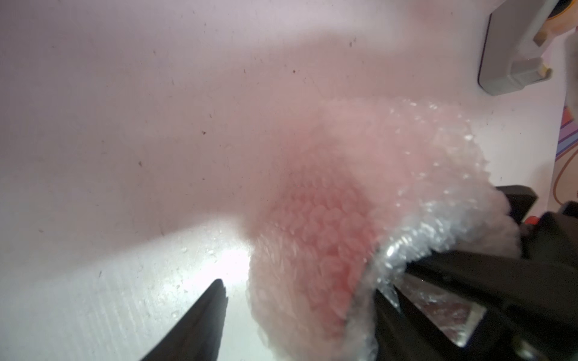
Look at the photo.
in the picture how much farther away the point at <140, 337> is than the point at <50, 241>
0.9 inches

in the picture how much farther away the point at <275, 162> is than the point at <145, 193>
1.1 inches

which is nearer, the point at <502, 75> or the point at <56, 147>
the point at <56, 147>

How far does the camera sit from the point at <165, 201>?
4.4 inches

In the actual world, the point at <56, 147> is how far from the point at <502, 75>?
14.2 inches

